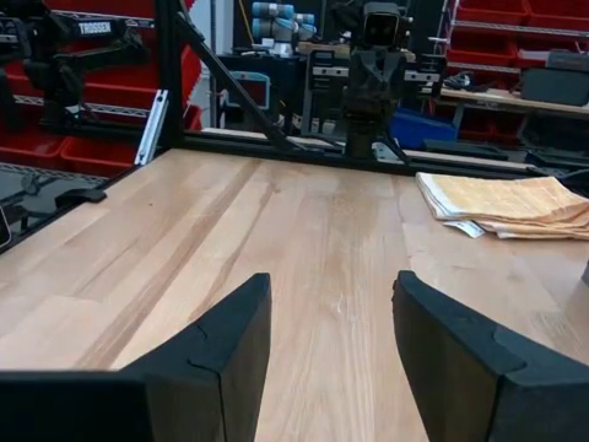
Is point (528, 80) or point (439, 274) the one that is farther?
point (528, 80)

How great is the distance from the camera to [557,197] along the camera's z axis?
627 millimetres

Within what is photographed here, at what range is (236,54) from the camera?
8.231 feet

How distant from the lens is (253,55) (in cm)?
247.7

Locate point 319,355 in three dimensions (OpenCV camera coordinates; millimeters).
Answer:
(19, 104, 305)

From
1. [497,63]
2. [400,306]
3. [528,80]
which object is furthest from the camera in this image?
[497,63]

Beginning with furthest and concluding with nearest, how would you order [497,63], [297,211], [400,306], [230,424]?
1. [497,63]
2. [297,211]
3. [400,306]
4. [230,424]

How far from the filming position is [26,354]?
0.281 m

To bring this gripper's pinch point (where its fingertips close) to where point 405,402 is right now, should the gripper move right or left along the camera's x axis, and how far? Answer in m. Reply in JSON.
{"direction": "right", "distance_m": 0.067}

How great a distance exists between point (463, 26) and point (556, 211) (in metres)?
3.150

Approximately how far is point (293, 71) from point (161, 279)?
7.664 feet

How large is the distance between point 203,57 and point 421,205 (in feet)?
1.457

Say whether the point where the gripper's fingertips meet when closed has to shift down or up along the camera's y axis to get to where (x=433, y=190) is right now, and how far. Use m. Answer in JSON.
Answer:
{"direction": "up", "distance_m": 0.067}

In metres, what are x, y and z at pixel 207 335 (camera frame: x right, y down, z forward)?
(-0.015, 0.020, 0.068)

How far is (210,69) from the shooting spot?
2.253ft

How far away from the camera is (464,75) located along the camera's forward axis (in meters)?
2.921

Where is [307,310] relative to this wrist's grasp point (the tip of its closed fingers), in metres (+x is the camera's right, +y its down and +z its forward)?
(0.002, 0.061, 0.247)

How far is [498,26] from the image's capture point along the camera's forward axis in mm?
3067

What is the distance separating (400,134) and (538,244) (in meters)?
2.273

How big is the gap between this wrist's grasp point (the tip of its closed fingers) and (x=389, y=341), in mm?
242

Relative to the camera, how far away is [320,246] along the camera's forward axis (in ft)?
1.529

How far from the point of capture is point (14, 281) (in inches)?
13.99

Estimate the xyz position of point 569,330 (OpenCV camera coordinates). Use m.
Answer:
(0.251, 0.100, 0.358)

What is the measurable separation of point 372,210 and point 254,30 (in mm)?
2353

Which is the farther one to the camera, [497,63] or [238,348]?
[497,63]

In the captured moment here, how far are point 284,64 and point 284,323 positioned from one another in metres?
2.378

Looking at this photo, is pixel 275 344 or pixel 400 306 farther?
pixel 275 344
